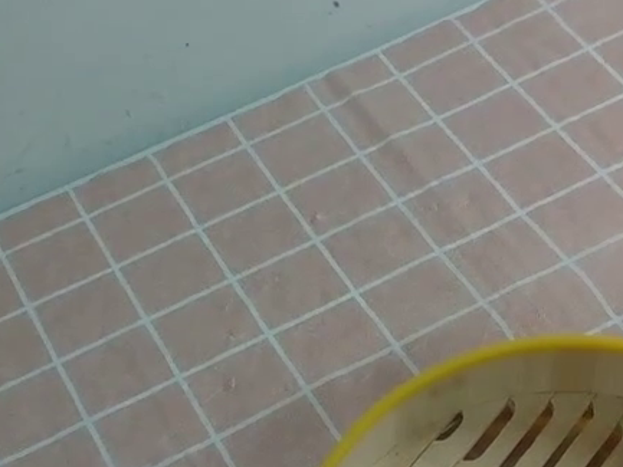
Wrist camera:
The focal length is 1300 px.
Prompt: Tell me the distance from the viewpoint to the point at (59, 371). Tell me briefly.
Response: About 612 millimeters from the camera.

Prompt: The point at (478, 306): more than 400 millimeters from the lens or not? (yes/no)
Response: Yes.

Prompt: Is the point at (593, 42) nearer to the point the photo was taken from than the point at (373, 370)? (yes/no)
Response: No.

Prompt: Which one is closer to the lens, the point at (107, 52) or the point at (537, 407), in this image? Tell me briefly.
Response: The point at (537, 407), I think.

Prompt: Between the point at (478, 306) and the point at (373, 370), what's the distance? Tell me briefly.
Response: Looks like 60 millimeters.

